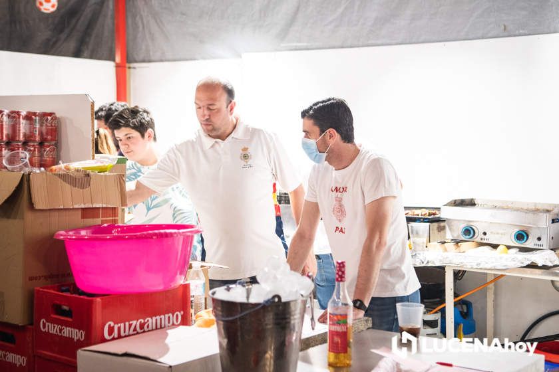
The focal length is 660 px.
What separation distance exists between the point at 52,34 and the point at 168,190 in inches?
114

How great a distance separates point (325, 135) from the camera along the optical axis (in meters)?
2.85

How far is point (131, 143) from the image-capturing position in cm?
379

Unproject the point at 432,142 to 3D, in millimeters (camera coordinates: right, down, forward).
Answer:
(1091, -311, 4730)

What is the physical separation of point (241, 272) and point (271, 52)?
9.03 feet

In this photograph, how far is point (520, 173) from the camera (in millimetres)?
4430

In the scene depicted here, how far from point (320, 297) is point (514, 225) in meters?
1.21

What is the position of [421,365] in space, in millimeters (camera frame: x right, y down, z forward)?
(371, 468, 1729)

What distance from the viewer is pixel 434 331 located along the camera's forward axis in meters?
4.27

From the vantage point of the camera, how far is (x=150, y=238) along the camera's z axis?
6.24 ft

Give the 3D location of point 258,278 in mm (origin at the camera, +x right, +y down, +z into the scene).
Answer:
(-53, 233, 1662)

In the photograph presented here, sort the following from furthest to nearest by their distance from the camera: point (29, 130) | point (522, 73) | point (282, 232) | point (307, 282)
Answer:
point (522, 73)
point (282, 232)
point (29, 130)
point (307, 282)

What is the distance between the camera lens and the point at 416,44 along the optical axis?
15.6 ft

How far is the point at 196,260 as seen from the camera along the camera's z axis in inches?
142

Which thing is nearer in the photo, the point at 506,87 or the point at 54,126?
the point at 54,126

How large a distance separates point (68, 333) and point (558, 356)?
293cm

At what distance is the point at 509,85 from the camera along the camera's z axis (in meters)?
4.45

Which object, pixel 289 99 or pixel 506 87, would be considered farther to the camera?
pixel 289 99

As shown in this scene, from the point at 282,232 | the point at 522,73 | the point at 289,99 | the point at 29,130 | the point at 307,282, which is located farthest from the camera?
the point at 289,99

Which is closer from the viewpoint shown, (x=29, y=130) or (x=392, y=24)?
(x=29, y=130)

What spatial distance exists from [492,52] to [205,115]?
2.27 metres

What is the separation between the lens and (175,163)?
3342 mm

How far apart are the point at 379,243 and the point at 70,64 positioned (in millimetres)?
4276
